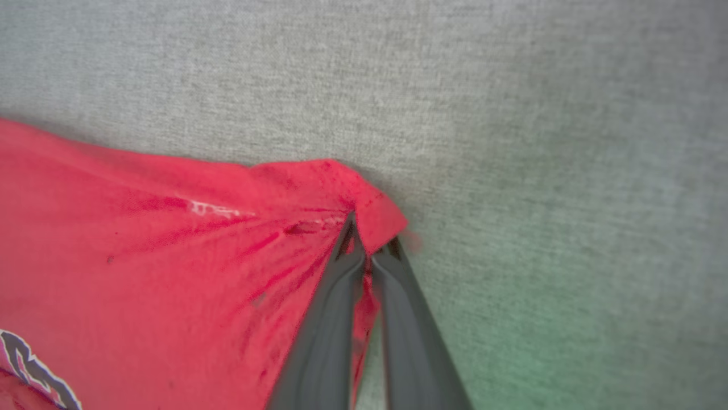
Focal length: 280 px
Quick one: depth of the point at x=216, y=277? Use meters. -> 0.105 meters.
Guess how far the point at x=399, y=258 is from the lens. Use meters. -> 0.078 meters.
Which of these two is further from the camera: the point at x=637, y=230, the point at x=94, y=181? -> The point at x=94, y=181.
Find the depth of the point at x=402, y=189. Use meters. -> 0.086 meters.
How far away does the point at x=102, y=160 sit from the point where this was shot? Use meters. -> 0.114 meters.
I want to know how far the point at x=140, y=230 is from the camera. Use meters. -> 0.113 meters.
